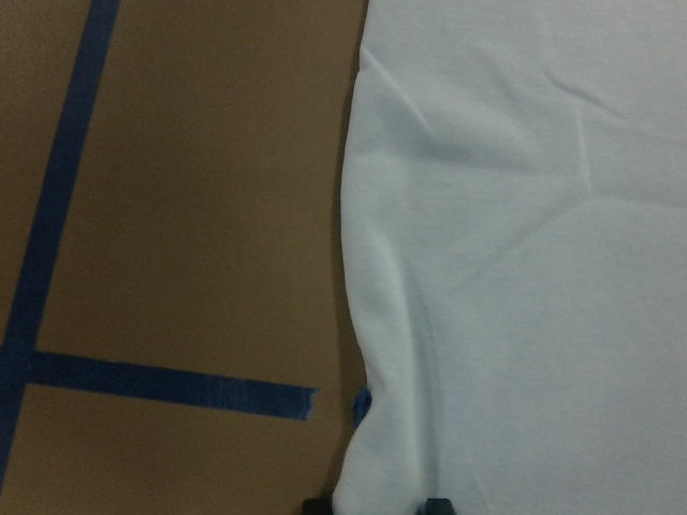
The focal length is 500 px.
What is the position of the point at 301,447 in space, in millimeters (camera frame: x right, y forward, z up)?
(-13, 156, -59)

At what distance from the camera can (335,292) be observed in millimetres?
165

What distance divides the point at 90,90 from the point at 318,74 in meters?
0.079

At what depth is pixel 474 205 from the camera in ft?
0.561

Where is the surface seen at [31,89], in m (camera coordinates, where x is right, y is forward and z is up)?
(-0.108, 0.173, 0.059)

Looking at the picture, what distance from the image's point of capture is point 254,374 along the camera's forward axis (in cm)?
15.9

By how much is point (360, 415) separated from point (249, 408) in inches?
1.38

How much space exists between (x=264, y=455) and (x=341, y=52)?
5.51 inches

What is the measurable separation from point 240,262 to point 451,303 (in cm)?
7.1

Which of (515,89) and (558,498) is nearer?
(558,498)

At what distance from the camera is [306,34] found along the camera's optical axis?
7.09 inches

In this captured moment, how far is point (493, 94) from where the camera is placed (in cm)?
17.8

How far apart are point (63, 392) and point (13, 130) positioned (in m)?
0.090

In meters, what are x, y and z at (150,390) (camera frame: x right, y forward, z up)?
(-0.061, 0.157, -0.041)

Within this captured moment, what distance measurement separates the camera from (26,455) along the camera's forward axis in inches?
6.01

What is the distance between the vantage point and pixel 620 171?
0.576 ft

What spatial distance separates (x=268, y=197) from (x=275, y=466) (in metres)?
0.086

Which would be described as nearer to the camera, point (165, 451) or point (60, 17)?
point (165, 451)

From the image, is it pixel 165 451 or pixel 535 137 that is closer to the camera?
pixel 165 451

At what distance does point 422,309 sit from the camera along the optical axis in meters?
0.164

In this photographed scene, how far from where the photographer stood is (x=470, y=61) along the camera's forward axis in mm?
180
